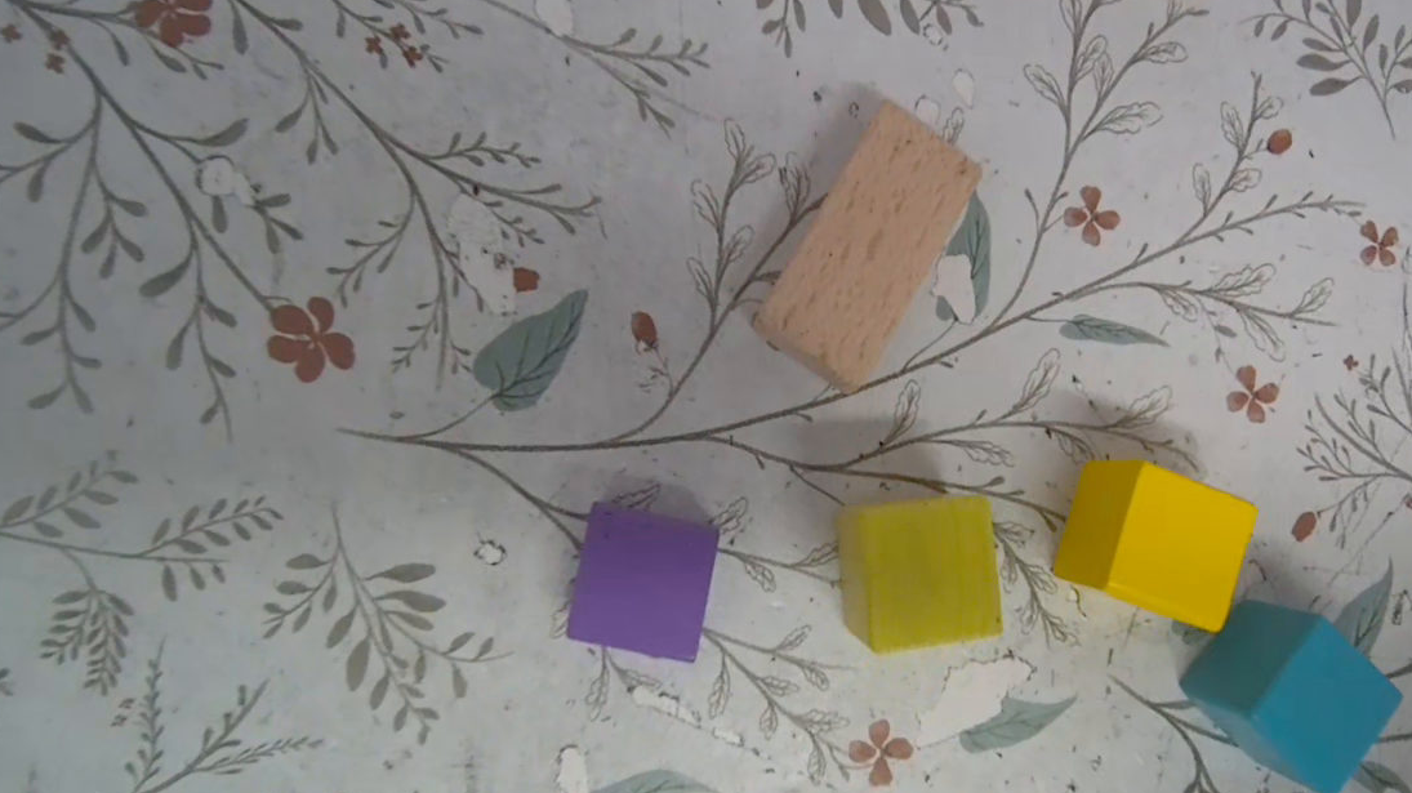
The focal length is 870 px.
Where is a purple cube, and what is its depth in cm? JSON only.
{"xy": [644, 580], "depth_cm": 19.7}
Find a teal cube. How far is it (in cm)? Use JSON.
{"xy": [1295, 696], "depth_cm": 20.3}
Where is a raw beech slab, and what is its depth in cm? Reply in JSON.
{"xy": [869, 245], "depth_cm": 20.7}
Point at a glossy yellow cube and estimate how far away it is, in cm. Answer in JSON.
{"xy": [1153, 542], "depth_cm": 19.9}
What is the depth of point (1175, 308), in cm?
23.3
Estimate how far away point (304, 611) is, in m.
0.20
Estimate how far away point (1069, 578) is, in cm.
21.8
